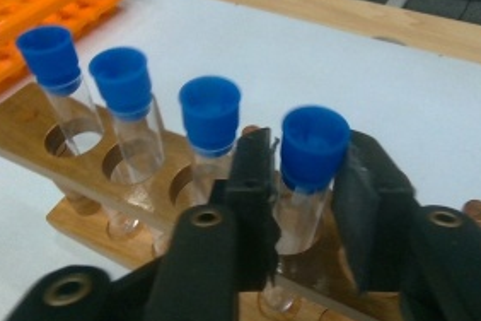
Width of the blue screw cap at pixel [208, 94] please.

Around 0.5 in

